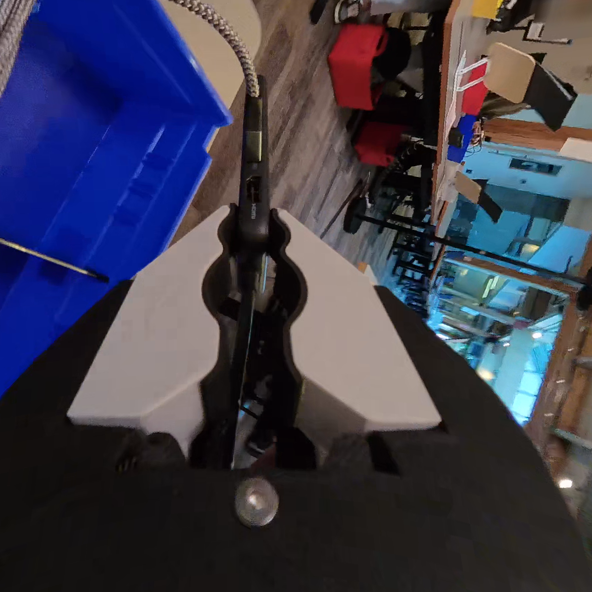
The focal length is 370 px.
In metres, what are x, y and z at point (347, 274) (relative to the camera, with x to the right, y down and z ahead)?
(0.013, -0.007, 0.101)

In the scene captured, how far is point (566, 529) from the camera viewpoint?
2.37 inches

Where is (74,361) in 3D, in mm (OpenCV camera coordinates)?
(-44, 13, 71)

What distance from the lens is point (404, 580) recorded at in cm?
5.0

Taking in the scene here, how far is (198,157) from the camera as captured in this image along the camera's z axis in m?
0.247

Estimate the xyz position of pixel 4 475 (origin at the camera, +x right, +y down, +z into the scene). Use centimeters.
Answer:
(-4.4, 2.7, 5.5)

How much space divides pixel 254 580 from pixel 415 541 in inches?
0.80

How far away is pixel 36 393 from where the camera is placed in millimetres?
65

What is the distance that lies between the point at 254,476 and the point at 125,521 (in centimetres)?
1.7

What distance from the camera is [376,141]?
115.80 inches

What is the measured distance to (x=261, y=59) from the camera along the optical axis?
1.572 m

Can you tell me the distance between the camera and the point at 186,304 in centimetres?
8.6

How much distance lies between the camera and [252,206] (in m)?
0.122

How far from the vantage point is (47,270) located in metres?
0.252
